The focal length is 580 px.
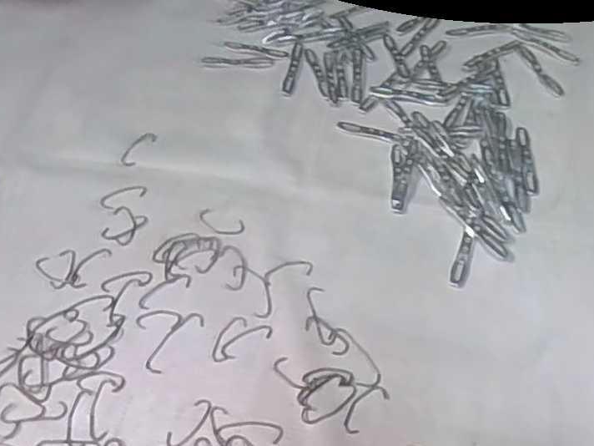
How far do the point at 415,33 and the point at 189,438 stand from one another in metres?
0.43

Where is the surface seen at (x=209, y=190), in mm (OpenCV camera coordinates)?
(-72, -27, 485)

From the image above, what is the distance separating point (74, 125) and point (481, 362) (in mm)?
407

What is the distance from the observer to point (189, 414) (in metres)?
0.38

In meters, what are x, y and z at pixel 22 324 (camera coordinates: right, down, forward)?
(-0.197, 0.073, 0.423)

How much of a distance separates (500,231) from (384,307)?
0.11m

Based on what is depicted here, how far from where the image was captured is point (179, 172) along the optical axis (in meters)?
0.50

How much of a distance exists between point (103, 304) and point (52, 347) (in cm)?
4.4

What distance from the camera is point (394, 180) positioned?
472 mm

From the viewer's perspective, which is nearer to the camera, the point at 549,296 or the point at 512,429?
the point at 512,429

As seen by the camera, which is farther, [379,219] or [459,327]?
[379,219]

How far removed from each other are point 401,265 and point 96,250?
23.6 cm

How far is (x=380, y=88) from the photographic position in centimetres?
53.6

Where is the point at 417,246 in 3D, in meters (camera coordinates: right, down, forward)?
(0.091, 0.018, 0.439)

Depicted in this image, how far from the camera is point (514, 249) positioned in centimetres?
43.1

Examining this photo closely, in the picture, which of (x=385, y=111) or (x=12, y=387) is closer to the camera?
(x=12, y=387)

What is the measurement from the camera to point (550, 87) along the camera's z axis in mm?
520

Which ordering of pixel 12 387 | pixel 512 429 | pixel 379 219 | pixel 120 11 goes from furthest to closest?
pixel 120 11 > pixel 379 219 > pixel 12 387 > pixel 512 429

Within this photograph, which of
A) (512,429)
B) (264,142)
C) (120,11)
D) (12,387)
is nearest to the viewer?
(512,429)

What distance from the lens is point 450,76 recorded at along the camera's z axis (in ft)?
1.76

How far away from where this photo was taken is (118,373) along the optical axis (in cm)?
40.0

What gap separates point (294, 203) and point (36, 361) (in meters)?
0.22

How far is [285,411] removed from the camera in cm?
37.5
